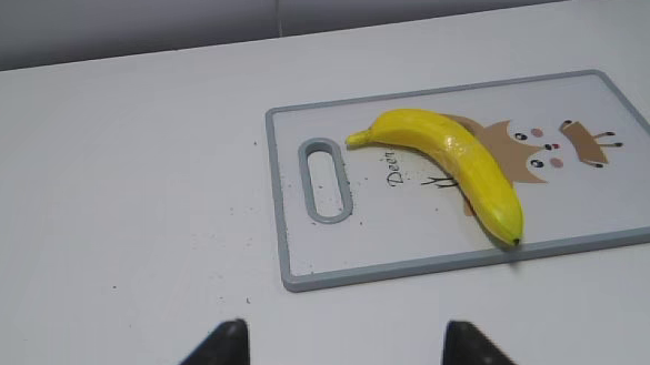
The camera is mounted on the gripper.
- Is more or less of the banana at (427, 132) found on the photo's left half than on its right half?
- less
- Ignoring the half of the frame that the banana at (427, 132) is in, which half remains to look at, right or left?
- left
